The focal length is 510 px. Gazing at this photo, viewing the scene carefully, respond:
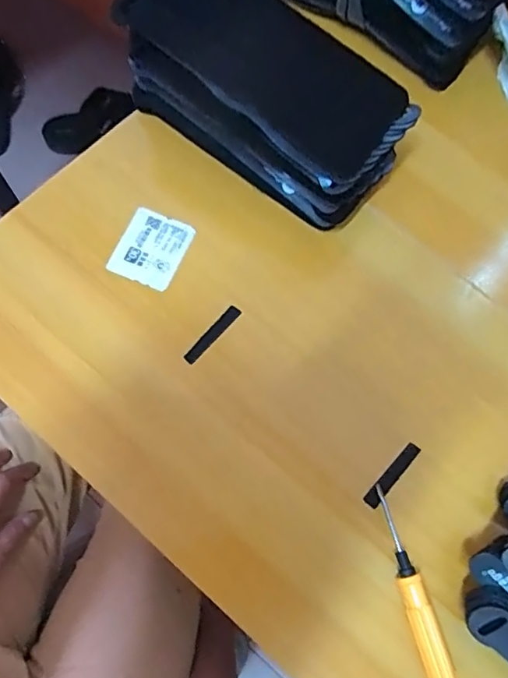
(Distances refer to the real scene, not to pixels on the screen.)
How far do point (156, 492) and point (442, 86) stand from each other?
42.1cm

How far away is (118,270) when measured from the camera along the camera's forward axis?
394 millimetres

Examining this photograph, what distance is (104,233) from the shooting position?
1.337ft

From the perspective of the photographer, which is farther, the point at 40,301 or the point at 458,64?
the point at 458,64

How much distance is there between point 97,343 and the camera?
0.379 m

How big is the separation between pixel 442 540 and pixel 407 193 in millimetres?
274

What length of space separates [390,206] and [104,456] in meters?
0.296

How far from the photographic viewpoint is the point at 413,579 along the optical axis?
1.000 ft

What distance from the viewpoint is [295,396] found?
0.361 metres

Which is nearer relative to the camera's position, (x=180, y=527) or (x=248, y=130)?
(x=180, y=527)

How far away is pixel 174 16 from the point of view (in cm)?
37.8

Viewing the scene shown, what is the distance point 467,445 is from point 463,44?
0.321m

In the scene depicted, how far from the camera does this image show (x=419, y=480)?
1.121ft

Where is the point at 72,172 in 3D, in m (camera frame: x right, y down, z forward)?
(-0.142, -0.128, 0.423)

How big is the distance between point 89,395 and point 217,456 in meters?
0.102

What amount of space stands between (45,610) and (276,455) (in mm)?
284

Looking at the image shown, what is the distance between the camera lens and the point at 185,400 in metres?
0.363

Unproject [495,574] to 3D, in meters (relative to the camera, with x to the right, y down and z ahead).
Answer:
(0.145, 0.142, 0.291)

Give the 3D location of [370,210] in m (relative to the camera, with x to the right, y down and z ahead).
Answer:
(0.095, -0.102, 0.424)

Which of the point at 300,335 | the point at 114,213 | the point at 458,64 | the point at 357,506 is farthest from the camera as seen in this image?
the point at 458,64

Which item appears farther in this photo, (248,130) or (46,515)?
(46,515)

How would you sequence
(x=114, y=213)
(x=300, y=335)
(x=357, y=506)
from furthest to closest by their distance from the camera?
(x=114, y=213) → (x=300, y=335) → (x=357, y=506)

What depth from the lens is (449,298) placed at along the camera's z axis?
384 millimetres
